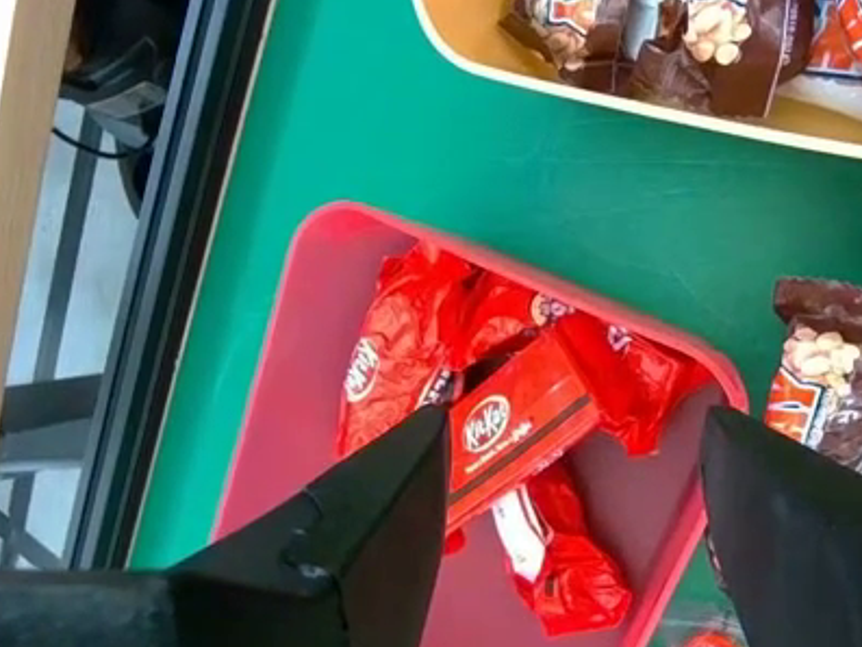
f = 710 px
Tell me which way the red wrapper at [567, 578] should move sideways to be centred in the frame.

left

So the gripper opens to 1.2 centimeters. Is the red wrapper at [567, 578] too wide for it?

Yes

